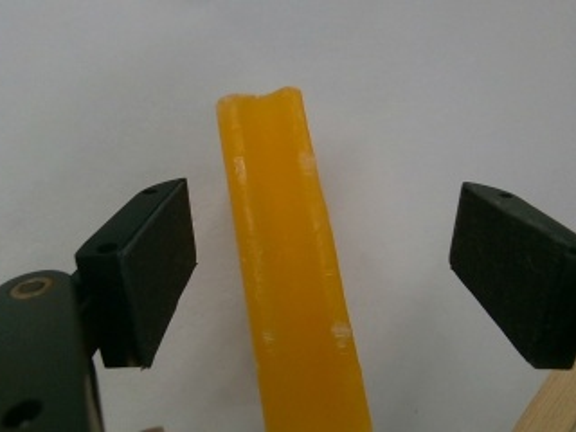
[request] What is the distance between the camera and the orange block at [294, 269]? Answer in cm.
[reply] 11.2
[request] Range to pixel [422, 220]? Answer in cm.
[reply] 19.0
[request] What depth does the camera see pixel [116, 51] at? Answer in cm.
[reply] 20.6
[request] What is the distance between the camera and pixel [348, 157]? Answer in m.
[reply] 0.197
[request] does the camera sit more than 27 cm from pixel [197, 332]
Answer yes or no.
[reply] No.
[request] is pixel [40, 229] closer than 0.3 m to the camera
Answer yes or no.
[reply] Yes.
